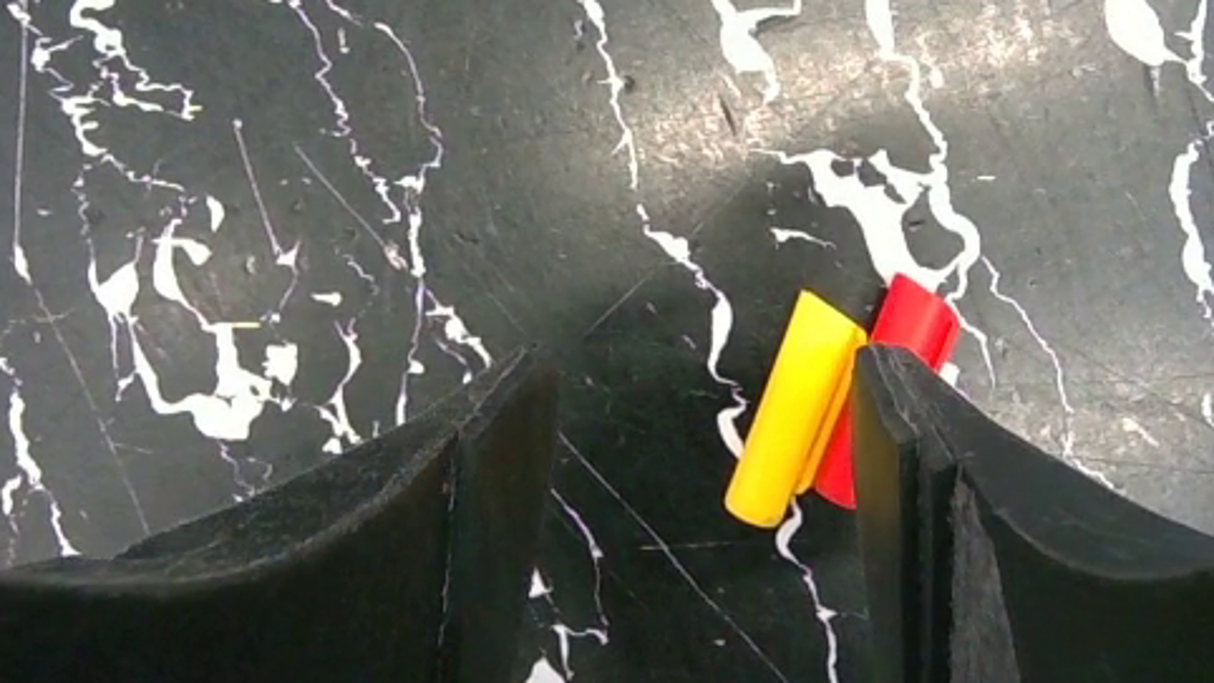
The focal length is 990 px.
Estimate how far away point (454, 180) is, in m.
0.182
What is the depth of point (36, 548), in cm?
18.9
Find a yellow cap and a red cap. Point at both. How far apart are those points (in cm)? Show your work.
Yellow cap: at (809, 381), depth ≈ 17.4 cm
Red cap: at (915, 318), depth ≈ 17.4 cm
Offset in the image plane ≈ 2.2 cm
Depth offset = 17.4 - 17.4 = 0.0 cm
Total distance = sqrt(offset in the image plane^2 + depth offset^2) = sqrt(2.2^2 + 0.0^2) = 2.2 cm
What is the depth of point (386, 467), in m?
0.092
